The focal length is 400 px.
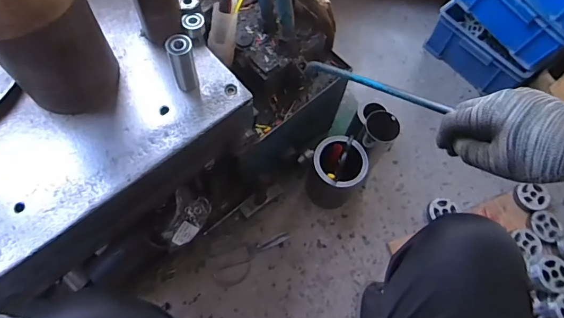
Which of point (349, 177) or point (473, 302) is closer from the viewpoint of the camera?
point (473, 302)

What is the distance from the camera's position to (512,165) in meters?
0.359

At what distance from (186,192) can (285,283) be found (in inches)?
12.28

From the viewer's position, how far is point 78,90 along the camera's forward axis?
0.542m

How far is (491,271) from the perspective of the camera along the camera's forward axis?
489 mm

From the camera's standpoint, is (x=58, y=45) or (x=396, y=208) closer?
(x=58, y=45)

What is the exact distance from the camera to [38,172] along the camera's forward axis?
0.550 meters

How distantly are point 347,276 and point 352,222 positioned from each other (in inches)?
5.21

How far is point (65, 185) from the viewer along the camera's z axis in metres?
0.545

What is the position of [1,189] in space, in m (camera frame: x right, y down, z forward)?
(-0.374, 0.040, 0.540)

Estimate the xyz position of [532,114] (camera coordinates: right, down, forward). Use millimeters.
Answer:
(221, -40, 353)

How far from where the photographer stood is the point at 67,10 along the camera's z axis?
1.413 ft

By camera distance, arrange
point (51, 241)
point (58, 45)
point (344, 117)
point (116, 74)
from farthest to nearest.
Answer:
point (344, 117)
point (116, 74)
point (51, 241)
point (58, 45)

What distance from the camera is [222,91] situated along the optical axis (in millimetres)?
618

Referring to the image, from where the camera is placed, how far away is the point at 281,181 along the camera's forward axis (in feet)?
3.340

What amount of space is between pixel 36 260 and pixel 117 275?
13.78 inches

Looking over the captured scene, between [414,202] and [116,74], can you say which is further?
[414,202]

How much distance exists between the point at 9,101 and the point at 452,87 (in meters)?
1.105

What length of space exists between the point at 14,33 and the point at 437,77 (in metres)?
1.119

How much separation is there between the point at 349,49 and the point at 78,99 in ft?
2.939

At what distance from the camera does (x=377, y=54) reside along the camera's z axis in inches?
48.78

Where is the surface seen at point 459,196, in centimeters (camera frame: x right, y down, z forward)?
(46.4, 9.5, 105.6)

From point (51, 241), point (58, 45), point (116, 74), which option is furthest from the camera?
point (116, 74)
